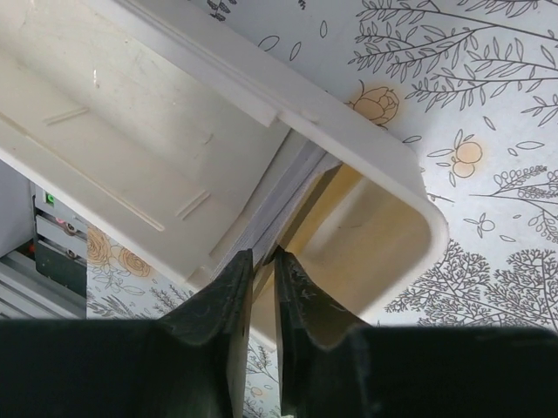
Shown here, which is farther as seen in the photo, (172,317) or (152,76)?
(152,76)

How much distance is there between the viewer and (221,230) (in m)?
0.195

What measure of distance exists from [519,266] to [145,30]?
18.6 cm

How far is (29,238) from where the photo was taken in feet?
1.228

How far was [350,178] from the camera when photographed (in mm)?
170

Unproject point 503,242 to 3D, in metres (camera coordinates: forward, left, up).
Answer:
(0.174, -0.104, -0.016)

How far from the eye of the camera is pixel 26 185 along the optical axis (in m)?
0.334

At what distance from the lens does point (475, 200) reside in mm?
169

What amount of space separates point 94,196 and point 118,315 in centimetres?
17.1

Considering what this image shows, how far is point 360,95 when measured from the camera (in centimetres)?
16.5

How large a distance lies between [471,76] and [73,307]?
358mm

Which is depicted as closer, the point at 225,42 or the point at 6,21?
the point at 225,42

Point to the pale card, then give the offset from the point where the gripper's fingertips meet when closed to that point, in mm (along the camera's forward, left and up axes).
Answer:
(283, 196), offset (-12, -7, 25)

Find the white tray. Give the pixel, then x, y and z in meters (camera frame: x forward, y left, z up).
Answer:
(161, 113), at (0.197, 0.062, 0.050)

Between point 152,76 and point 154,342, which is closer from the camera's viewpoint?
point 154,342

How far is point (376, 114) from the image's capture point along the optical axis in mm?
167

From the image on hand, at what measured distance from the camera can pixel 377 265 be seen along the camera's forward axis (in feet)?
0.503

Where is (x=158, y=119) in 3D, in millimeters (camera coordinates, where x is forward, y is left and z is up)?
(199, 65, 48)

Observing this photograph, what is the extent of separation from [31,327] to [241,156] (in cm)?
16.4
